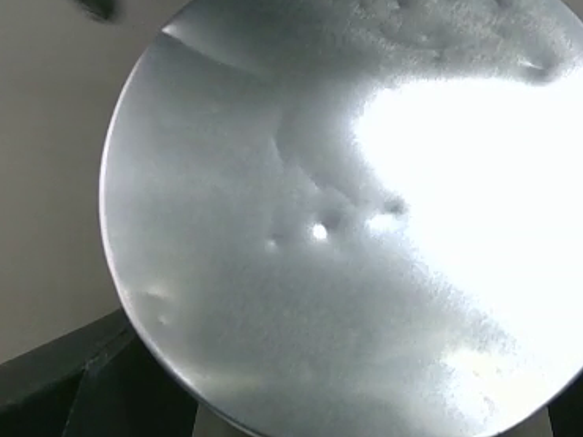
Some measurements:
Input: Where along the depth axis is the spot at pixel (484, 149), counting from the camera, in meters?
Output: 0.088 meters
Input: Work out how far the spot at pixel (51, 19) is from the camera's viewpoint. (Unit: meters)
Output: 0.181 meters
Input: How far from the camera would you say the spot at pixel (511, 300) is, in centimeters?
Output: 8.3 centimeters
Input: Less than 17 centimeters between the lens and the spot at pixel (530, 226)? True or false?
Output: true
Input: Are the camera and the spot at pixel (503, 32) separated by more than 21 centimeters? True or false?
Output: false
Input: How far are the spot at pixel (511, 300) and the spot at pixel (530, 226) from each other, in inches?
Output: 0.4 inches
